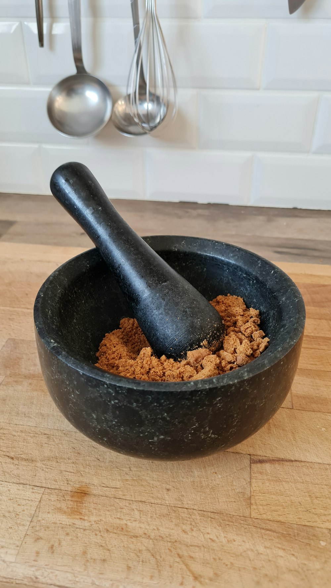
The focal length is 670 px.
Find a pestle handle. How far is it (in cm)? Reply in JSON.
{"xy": [139, 270], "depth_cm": 37.7}
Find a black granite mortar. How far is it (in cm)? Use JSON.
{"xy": [166, 403], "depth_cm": 31.0}
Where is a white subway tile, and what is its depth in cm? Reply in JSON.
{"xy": [181, 39], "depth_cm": 60.2}
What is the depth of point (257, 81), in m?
0.612
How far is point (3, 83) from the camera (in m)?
0.658
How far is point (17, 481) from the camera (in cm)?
35.8
